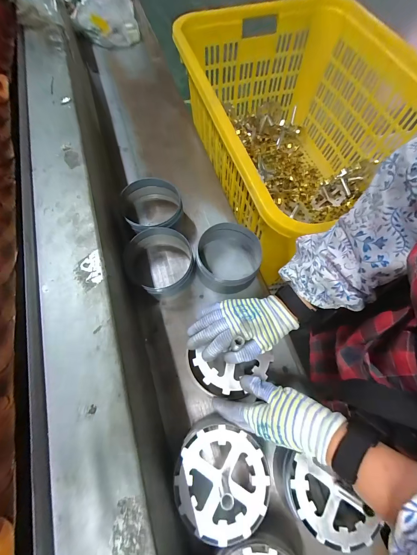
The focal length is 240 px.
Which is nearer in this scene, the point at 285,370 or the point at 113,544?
the point at 113,544

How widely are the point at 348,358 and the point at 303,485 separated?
0.183m

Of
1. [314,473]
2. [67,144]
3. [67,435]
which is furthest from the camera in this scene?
[67,144]

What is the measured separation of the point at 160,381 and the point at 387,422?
319 mm

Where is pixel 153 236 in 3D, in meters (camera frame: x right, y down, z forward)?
(-0.117, -0.087, 0.517)

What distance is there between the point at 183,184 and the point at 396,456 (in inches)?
25.72

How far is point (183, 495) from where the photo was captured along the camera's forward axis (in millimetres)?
316

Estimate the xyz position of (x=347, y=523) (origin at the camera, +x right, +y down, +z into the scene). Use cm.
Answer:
(18.1, 32.2, 31.7)

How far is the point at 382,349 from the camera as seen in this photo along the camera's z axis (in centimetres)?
30.3

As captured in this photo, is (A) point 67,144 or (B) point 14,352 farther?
(A) point 67,144

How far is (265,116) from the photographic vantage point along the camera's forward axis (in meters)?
1.013

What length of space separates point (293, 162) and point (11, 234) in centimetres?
92.5

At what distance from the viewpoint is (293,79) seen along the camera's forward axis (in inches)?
37.00

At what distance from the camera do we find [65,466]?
0.794ft

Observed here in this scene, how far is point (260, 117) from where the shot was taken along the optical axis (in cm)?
102.8

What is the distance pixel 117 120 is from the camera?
730mm

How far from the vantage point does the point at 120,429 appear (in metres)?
0.252

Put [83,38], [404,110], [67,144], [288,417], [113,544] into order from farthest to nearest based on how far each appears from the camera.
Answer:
[83,38] → [404,110] → [67,144] → [288,417] → [113,544]

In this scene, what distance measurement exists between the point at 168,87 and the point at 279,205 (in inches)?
21.73

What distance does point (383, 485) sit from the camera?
21.6cm

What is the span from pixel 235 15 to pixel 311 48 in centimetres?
29.3

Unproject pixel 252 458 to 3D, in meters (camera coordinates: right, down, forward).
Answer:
(0.062, 0.251, 0.336)

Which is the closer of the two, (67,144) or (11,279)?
(11,279)
